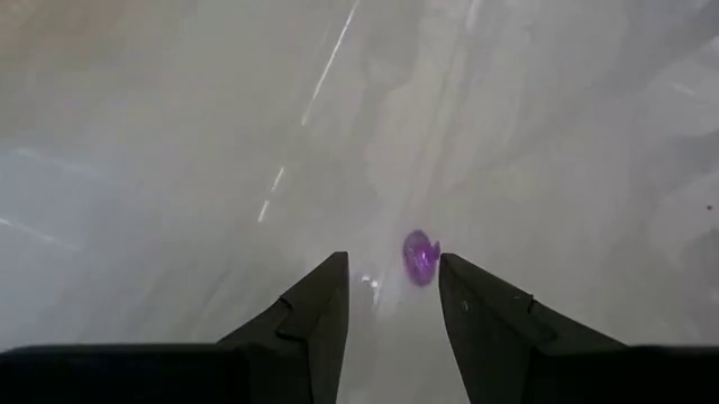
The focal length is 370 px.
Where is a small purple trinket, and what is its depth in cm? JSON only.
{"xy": [420, 253], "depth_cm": 16.8}
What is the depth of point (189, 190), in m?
0.155
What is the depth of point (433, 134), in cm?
18.5
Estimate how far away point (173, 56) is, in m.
0.169
